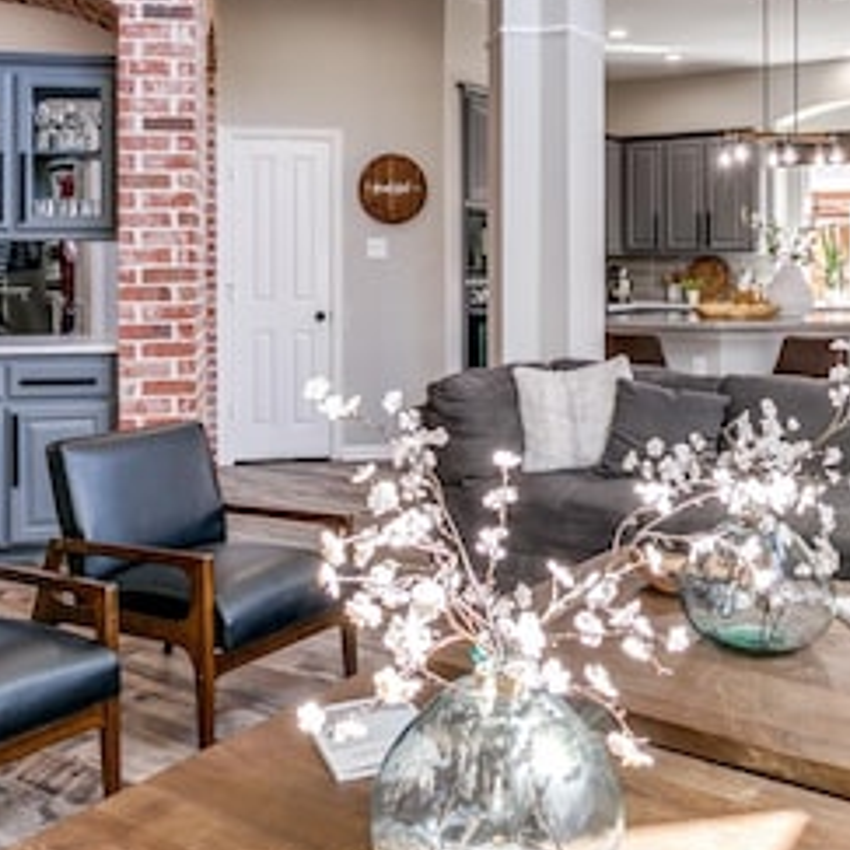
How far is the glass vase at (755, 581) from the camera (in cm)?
233.0
